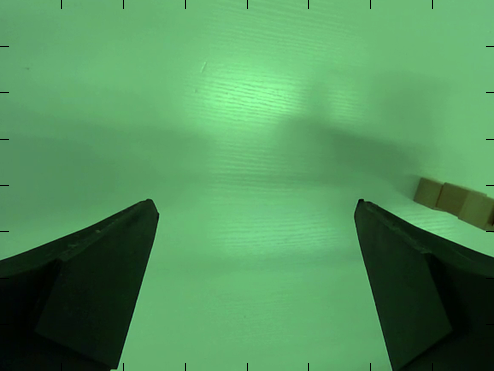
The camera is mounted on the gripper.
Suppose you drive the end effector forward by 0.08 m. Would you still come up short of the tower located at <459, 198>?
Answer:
yes
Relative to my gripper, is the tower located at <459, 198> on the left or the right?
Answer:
right
